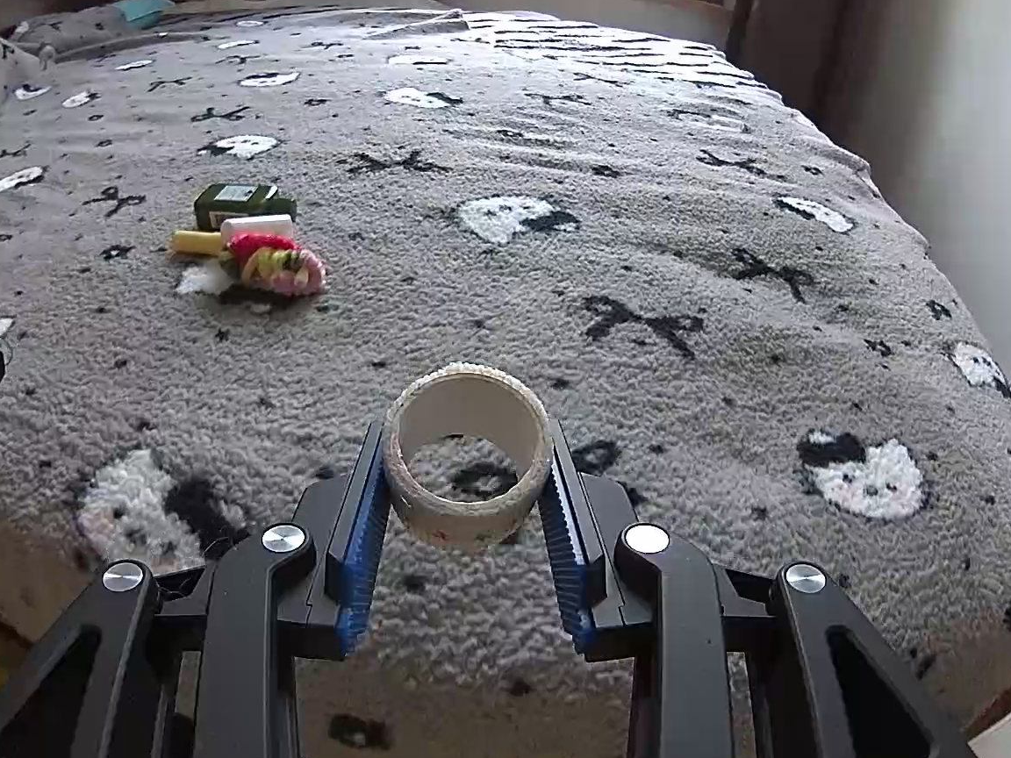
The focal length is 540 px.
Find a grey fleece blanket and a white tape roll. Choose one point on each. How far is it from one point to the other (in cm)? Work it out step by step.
Grey fleece blanket: at (598, 214), depth: about 44.7 cm
White tape roll: at (462, 396), depth: about 11.3 cm
Gap in the image plane: about 15.4 cm
Depth gap = 44.7 - 11.3 = 33.4 cm
Distance = sqrt(gap in the image plane^2 + depth gap^2) = sqrt(15.4^2 + 33.4^2) = 36.8 cm
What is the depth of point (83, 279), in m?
0.347
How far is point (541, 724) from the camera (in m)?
0.167
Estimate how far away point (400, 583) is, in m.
0.203
